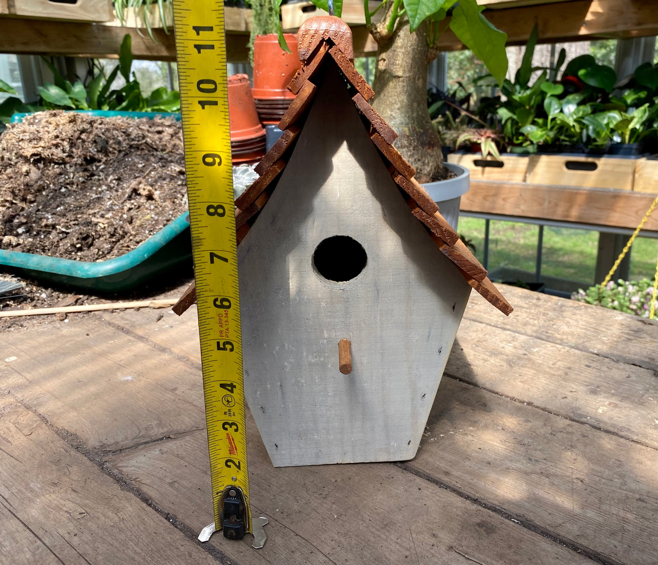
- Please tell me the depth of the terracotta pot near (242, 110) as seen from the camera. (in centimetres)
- 98.8 centimetres from the camera.
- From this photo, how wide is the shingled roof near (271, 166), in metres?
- About 0.195 metres across.
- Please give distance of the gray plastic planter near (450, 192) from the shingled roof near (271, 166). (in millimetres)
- Estimated: 280 millimetres.
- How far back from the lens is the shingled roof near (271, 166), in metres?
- Roughly 0.545 metres from the viewpoint.
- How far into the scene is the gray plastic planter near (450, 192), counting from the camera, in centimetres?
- Its depth is about 78.5 centimetres.
